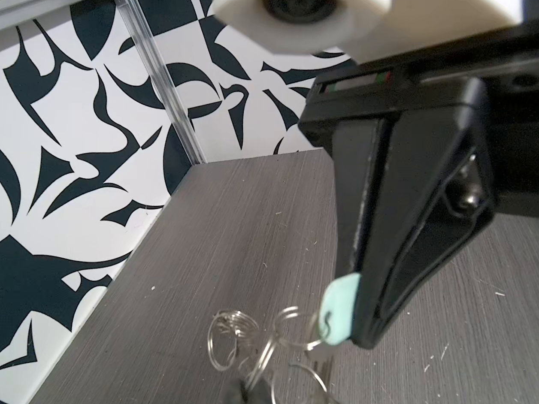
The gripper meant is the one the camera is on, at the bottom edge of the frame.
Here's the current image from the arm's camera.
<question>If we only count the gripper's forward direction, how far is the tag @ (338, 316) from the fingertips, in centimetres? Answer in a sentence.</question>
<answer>Depth-wise, along the approach, the tag @ (338, 316) lies in front of the fingers by 1.8 centimetres.</answer>
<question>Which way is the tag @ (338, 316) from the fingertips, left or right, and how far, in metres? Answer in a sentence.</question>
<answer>With respect to the gripper tips, the lateral displacement of the tag @ (338, 316) is 0.035 metres to the right.</answer>
